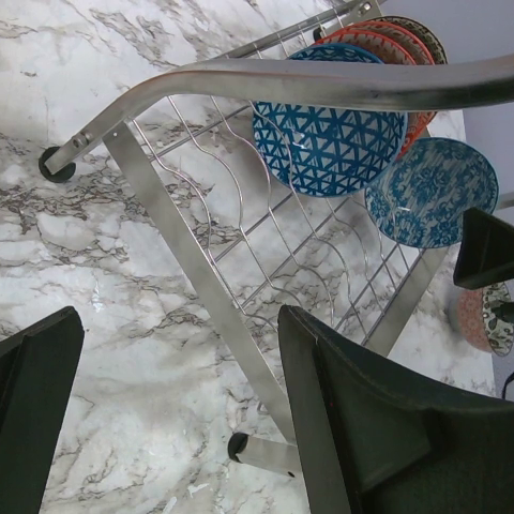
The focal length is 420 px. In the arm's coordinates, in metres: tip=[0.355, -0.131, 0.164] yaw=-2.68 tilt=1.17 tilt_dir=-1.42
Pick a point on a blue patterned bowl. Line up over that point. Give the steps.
Blue patterned bowl: pixel (442, 179)
Going straight down, the gripper lands at: (47, 329)
Error right in the image: about 0.359 m
Error up in the image: about 0.155 m
Image right, in the arm's axes = (cos(yaw), sin(yaw)) = (cos(-2.68), sin(-2.68)) = (-0.895, -0.445)
Image up, in the arm's axes = (-sin(yaw), cos(yaw)) = (0.445, -0.895)
Move = error right * image right + error up * image up = 0.359 * (-0.895, -0.445) + 0.155 * (0.445, -0.895) = (-0.252, -0.298) m
Goal = tip + move = (0.355, -0.131) + (-0.252, -0.298) = (0.103, -0.429) m
Length of the move = sqrt((-0.252)^2 + (-0.298)^2) = 0.390 m
Lined up before moving (within 0.02 m)? 0.390 >= 0.02, so no
